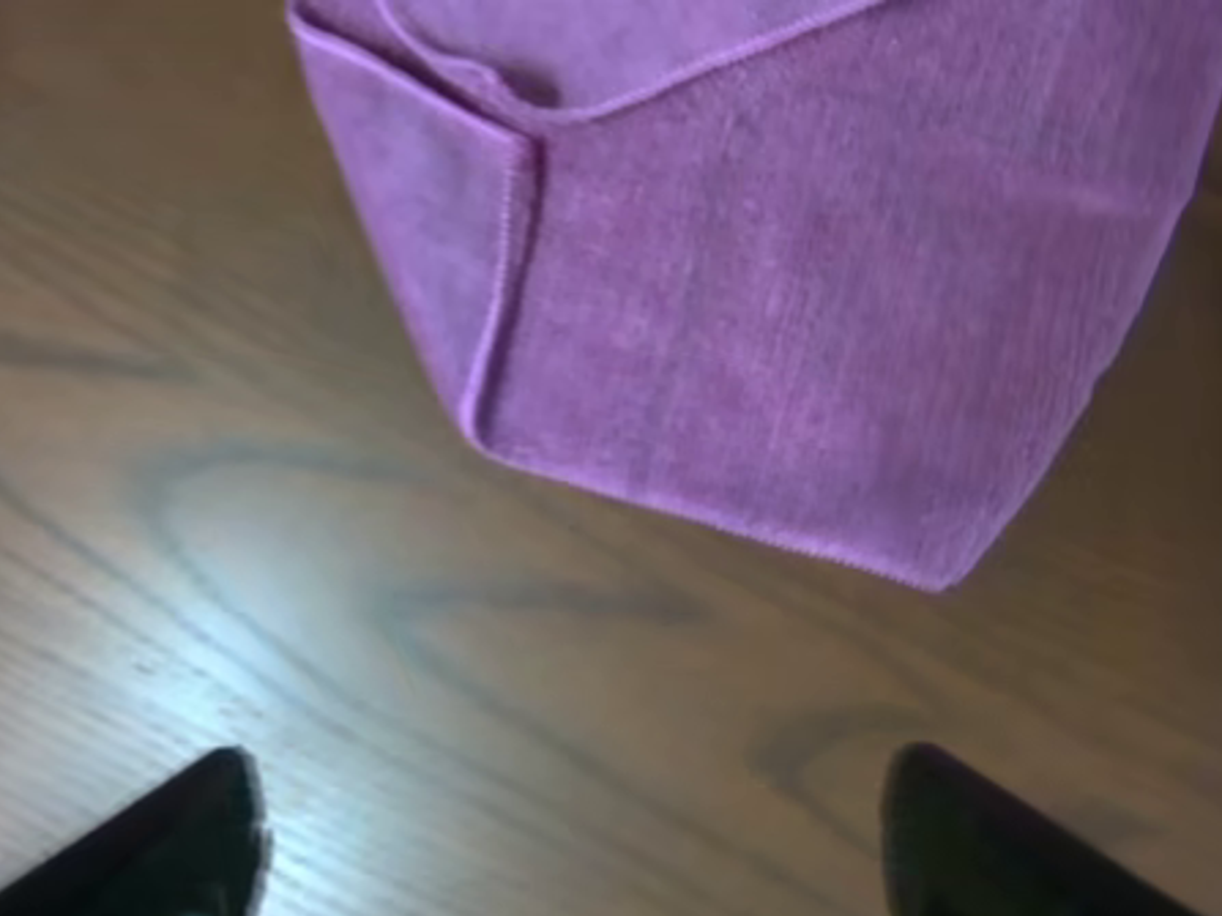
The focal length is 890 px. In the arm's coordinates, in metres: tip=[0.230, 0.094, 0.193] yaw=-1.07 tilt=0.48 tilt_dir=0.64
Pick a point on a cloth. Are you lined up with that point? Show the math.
Cloth: pixel (772, 228)
Where the gripper would land: (608, 621)
Gap right in the picture ~ 0.053 m
Gap up in the picture ~ 0.130 m
Picture right, in the arm's axes = (cos(yaw), sin(yaw)) = (cos(-1.07), sin(-1.07)) = (0.480, -0.877)
Picture up, in the arm's axes = (-sin(yaw), cos(yaw)) = (0.877, 0.480)
Move = gap right * picture right + gap up * picture up = 0.053 * (0.480, -0.877) + 0.130 * (0.877, 0.480) = (0.139, 0.016) m
New position = tip + move = (0.230, 0.094) + (0.139, 0.016) = (0.369, 0.110) m
Distance to move = sqrt(0.139**2 + 0.016**2) = 0.140 m
Lined up (within 0.02 m)? 0.140 >= 0.02, so no
